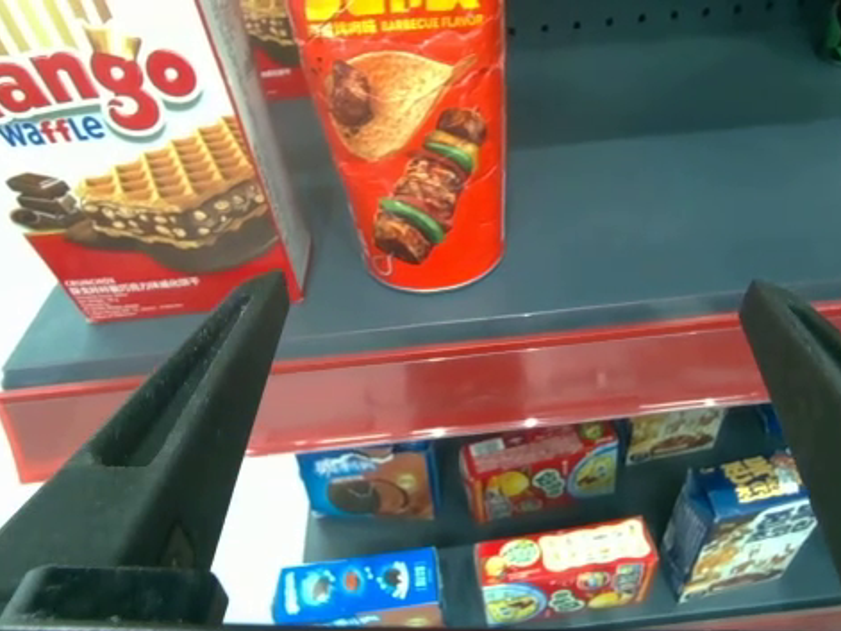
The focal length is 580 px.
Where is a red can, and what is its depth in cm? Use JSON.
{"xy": [415, 143], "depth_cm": 20.9}
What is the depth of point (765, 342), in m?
0.116
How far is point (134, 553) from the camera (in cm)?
6.9
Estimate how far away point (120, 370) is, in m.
0.226
